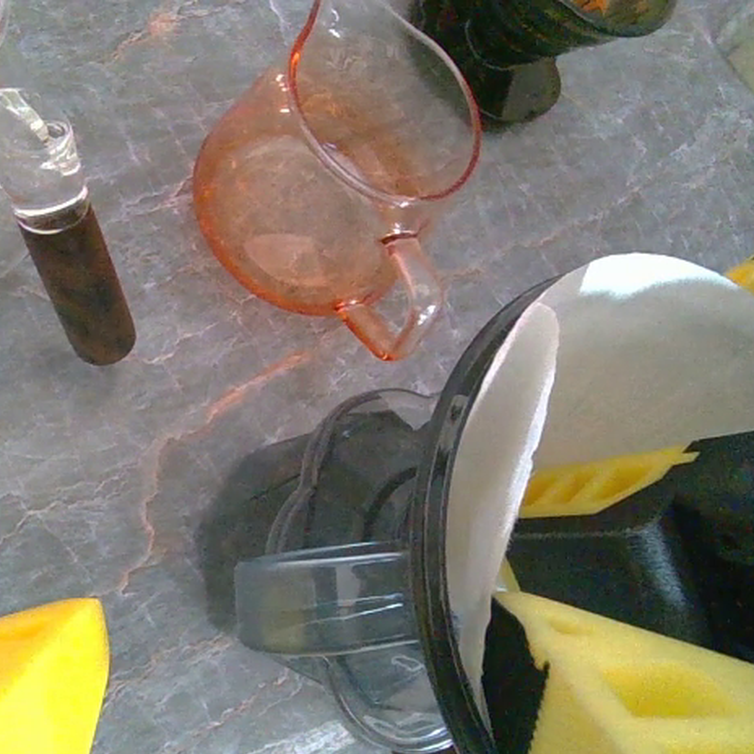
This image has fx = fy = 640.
Q: Suppose the image were accidentally flipped horizontally. Would the smoky plastic dripper at 332,488 then show up to the left or right of the white paper filter at 649,358?
A: right
Q: A vertical partition drawn in the image halfway between the white paper filter at 649,358 and the smoky plastic dripper at 332,488 splits the picture in two. Which part holds the white paper filter at 649,358: left or right?
A: right
